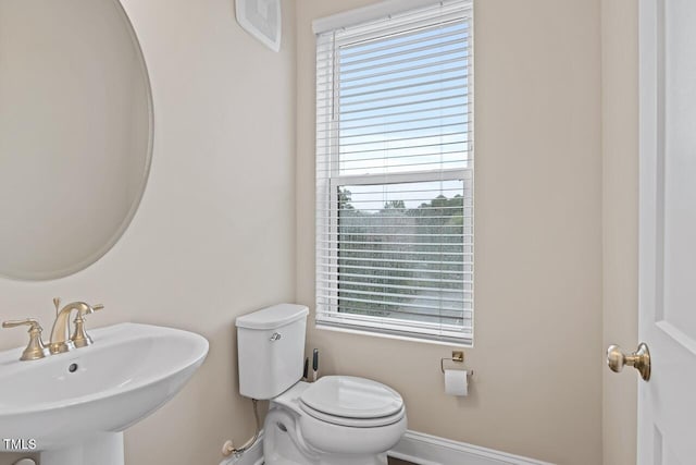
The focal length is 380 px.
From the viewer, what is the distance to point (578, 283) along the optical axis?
1578mm

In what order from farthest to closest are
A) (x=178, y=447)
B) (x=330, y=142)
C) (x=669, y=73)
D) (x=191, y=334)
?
(x=330, y=142) > (x=178, y=447) > (x=191, y=334) > (x=669, y=73)

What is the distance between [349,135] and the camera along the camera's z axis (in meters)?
2.09

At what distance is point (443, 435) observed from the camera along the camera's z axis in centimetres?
182

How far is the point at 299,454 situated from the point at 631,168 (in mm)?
1694

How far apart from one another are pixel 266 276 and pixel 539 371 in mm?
1317

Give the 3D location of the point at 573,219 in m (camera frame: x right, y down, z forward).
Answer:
(0.94, -0.05, 1.58)

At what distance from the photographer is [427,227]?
1918 millimetres

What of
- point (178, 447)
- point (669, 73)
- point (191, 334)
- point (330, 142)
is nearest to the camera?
point (669, 73)

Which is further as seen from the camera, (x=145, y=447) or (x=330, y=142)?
(x=330, y=142)

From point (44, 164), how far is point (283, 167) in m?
1.10

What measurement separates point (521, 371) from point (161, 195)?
1644mm

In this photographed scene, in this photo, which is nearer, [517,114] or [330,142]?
[517,114]

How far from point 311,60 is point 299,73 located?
96 millimetres

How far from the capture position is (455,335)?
72.1 inches

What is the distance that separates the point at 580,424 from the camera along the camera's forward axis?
1.58 metres

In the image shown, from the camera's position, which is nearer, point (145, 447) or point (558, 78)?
point (145, 447)

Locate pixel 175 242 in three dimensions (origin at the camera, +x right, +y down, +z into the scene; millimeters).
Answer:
(-645, 37, 1428)

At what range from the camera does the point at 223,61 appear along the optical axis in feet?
5.39

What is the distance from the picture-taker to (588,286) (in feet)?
5.13

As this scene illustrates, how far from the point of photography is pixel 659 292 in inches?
26.4

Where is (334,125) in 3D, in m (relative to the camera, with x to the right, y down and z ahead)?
(-0.08, -0.59, 2.12)

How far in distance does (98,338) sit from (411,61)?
1.78 m
